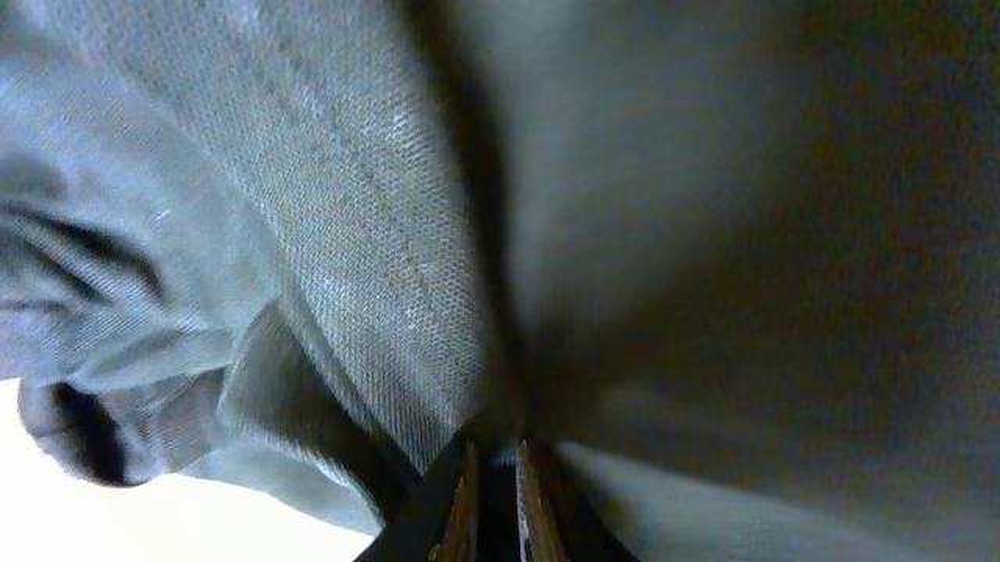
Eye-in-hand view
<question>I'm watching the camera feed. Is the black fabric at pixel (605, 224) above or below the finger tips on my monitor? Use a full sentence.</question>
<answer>The black fabric at pixel (605, 224) appears above the finger tips in the picture.</answer>
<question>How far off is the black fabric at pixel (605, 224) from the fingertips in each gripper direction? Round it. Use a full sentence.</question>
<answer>Relative to the jaws and in their own frame, the black fabric at pixel (605, 224) is 2 centimeters to the right, 4 centimeters up and 2 centimeters forward.</answer>
